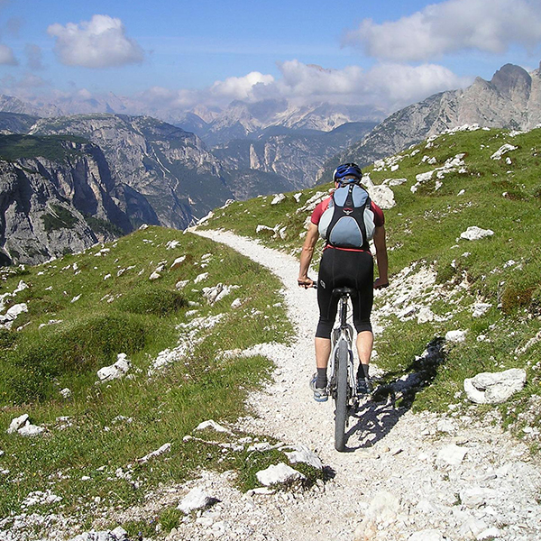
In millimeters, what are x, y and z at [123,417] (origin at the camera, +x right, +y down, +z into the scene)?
(-3410, 3389, 9836)

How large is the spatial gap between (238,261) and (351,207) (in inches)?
827

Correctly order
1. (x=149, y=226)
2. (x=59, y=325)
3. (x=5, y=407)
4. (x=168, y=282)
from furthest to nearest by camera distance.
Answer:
1. (x=149, y=226)
2. (x=168, y=282)
3. (x=59, y=325)
4. (x=5, y=407)

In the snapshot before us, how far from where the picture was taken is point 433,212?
26344mm

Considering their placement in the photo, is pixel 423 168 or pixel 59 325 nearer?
pixel 59 325

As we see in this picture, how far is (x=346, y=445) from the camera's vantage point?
7.76 meters

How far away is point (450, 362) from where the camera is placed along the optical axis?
952 centimetres

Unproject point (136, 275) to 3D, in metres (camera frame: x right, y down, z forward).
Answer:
(-10.42, 0.39, 33.09)

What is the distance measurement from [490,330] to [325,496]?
6.46 meters

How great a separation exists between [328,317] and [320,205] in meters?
2.00

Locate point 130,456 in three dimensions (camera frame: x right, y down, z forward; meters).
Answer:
(-2.48, 3.29, 7.51)

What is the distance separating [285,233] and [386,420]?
2885 cm

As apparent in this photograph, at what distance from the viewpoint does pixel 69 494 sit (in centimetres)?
636

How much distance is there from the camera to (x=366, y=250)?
7160 mm

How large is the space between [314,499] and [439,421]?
309 cm

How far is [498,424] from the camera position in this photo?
6.90 meters

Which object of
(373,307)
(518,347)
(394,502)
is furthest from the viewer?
(373,307)

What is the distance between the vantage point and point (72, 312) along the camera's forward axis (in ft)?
89.2

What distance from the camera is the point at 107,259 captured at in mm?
40531

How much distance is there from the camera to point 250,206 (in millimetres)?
56906

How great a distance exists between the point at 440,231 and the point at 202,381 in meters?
16.4

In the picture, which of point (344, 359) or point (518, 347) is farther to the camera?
point (518, 347)

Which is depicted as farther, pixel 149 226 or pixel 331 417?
pixel 149 226
